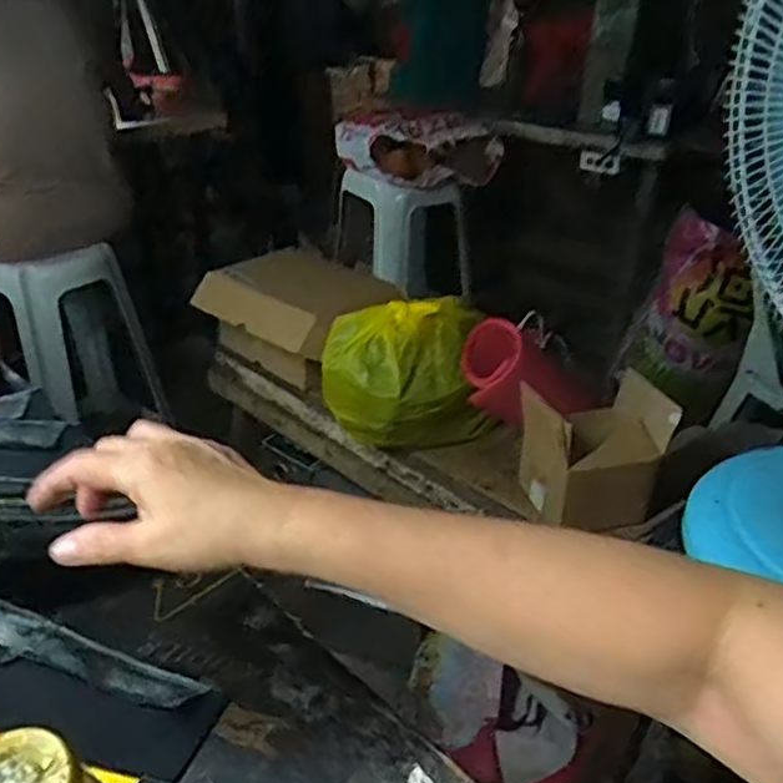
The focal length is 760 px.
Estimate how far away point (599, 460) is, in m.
0.92
